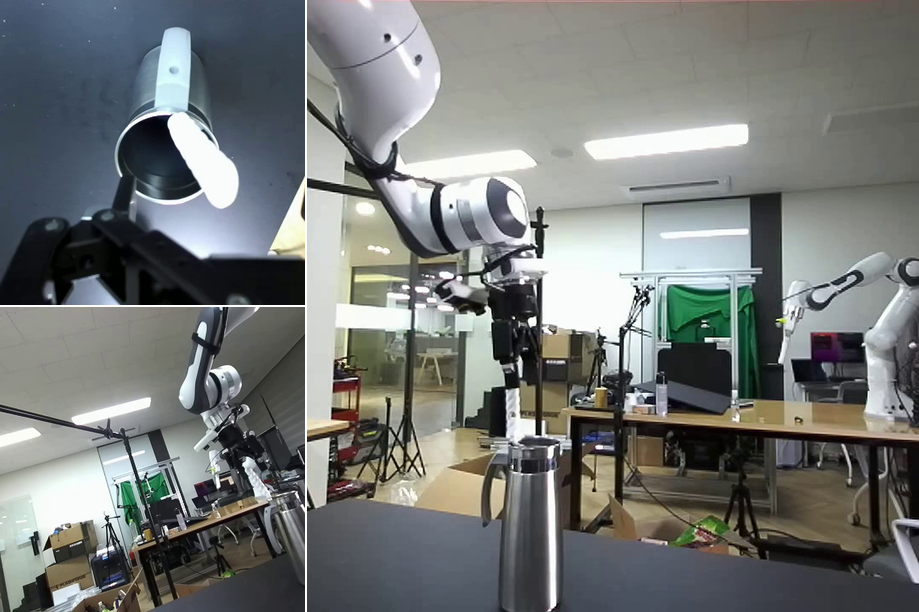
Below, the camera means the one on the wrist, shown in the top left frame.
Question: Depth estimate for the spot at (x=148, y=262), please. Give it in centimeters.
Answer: The spot at (x=148, y=262) sits about 8.6 cm away.

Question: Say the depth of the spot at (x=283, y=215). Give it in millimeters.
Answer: It's about 554 mm away.

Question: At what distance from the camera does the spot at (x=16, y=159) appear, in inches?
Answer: Roughly 20.9 in from the viewpoint.

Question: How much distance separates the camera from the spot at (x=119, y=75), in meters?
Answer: The depth is 0.449 m.

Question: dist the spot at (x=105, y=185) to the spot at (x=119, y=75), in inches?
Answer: ~7.8 in

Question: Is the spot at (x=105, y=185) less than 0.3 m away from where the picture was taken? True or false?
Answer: False.

